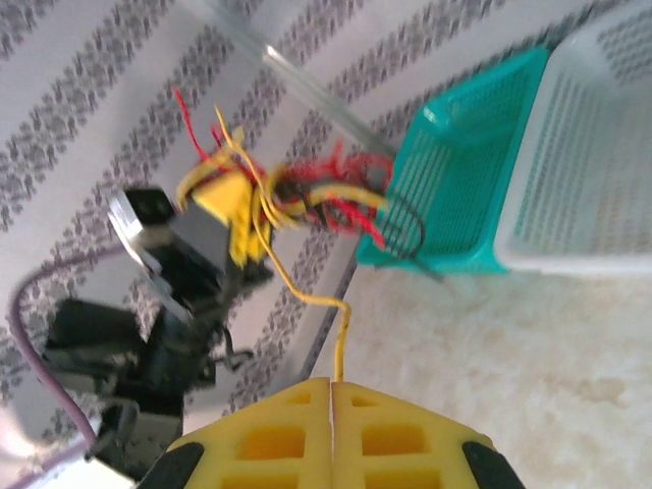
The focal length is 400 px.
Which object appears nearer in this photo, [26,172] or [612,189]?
[612,189]

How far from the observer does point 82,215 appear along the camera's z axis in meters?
0.678

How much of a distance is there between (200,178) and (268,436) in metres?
0.260

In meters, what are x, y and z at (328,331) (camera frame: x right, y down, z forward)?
(0.005, 0.179, 0.867)

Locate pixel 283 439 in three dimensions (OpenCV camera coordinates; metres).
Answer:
(-0.008, 0.034, 0.071)

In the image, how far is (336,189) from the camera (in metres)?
0.235

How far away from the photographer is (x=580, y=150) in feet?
1.654

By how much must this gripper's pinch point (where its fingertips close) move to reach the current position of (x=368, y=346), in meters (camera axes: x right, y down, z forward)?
(0.073, 0.136, 0.609)

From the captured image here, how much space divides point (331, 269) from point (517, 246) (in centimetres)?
52.7

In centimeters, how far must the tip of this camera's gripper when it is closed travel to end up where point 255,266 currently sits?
23.0

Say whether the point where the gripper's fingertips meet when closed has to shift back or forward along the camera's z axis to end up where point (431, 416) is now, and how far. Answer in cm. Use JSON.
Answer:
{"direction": "back", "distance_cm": 2.0}

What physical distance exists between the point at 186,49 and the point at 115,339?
660mm

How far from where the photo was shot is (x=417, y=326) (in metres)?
0.631

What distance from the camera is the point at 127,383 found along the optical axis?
33.3 cm

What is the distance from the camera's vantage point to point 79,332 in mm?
303

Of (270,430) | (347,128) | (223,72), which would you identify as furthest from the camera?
(347,128)

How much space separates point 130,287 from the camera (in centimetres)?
71.3

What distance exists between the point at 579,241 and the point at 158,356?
1.537 ft

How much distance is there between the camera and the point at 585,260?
1.153 ft

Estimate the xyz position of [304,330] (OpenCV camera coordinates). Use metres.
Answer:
(-0.049, 0.180, 0.884)

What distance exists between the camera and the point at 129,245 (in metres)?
0.320

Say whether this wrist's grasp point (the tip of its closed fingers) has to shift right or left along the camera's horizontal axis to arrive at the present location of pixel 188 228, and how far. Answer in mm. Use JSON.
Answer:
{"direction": "left", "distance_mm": 100}

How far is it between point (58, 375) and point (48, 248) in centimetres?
43.7

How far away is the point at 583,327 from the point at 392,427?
0.450 meters

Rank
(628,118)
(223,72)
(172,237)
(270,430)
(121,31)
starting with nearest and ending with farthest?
1. (270,430)
2. (172,237)
3. (628,118)
4. (121,31)
5. (223,72)

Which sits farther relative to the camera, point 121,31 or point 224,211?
point 121,31

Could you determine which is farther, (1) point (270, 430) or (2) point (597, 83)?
(2) point (597, 83)
